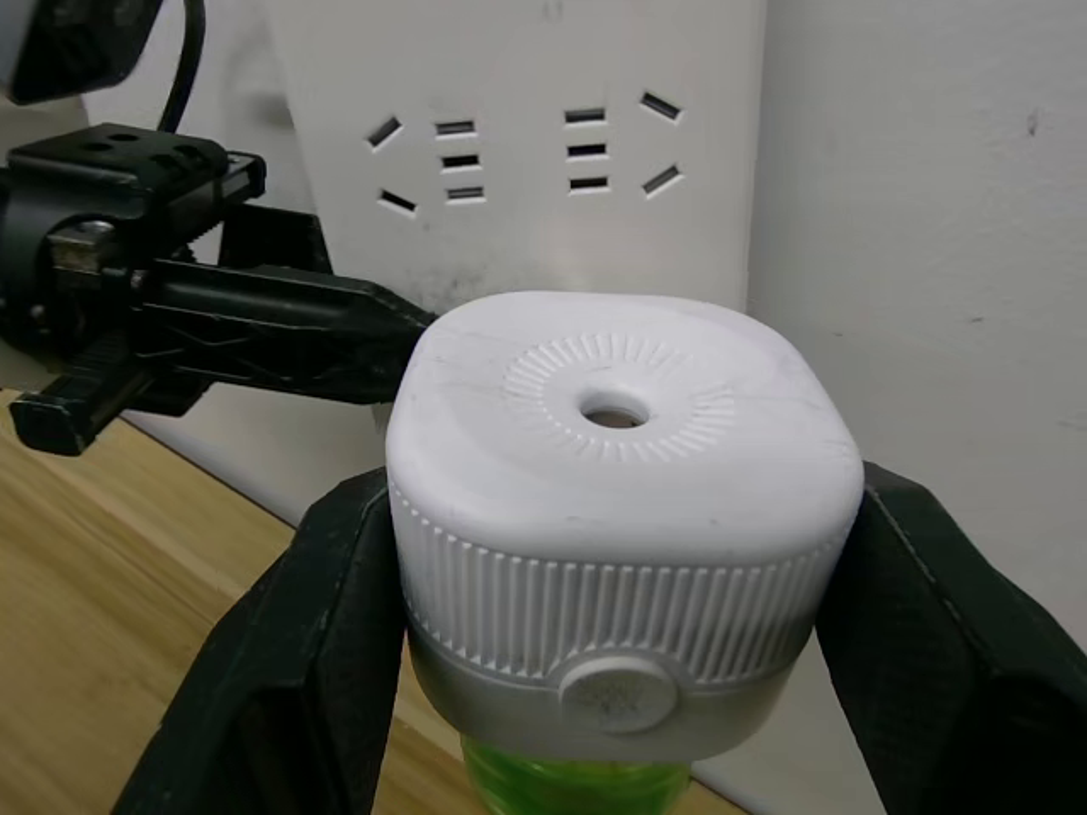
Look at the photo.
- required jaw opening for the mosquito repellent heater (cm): 5.1
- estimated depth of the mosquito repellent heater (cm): 6.7
